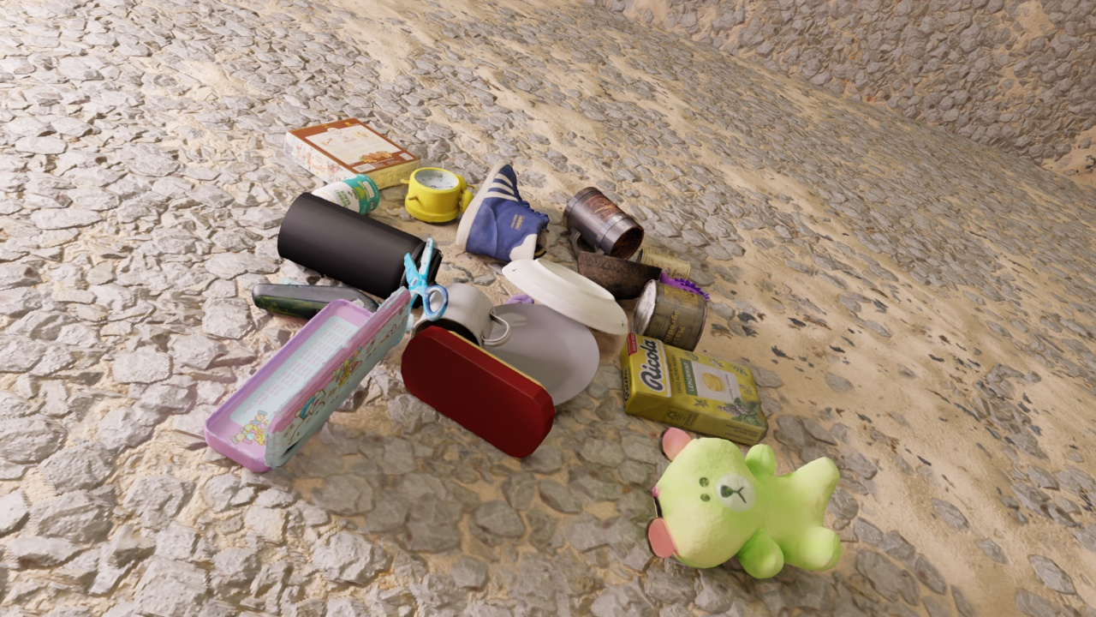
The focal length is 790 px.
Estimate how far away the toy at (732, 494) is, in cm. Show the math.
Edges: (649, 523), (840, 556)
True size across the view ≈ 19.5 cm
Apparent size = sqrt((840 - 649)^2 + (556 - 523)^2) = 194 px
Distance from the camera = focal length * true size / apparent size = 790 * 19.5 / 194 = 79.4 cm
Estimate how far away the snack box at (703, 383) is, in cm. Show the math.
Edges: (621, 376), (765, 417)
True size across the view ≈ 18.7 cm
Apparent size = sqrt((765 - 621)^2 + (417 - 376)^2) = 150 px
Distance from the camera = focal length * true size / apparent size = 790 * 18.7 / 150 = 98.5 cm
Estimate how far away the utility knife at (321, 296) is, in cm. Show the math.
Edges: (261, 299), (415, 317)
True size across the view ≈ 18.2 cm
Apparent size = sqrt((415 - 261)^2 + (317 - 299)^2) = 155 px
Distance from the camera = focal length * true size / apparent size = 790 * 18.2 / 155 = 92.8 cm
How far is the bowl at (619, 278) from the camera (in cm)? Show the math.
Edges: (577, 259), (659, 277)
True size across the view ≈ 12.0 cm
Apparent size = sqrt((659 - 577)^2 + (277 - 259)^2) = 84 px
Distance from the camera = focal length * true size / apparent size = 790 * 12.0 / 84 = 112.9 cm
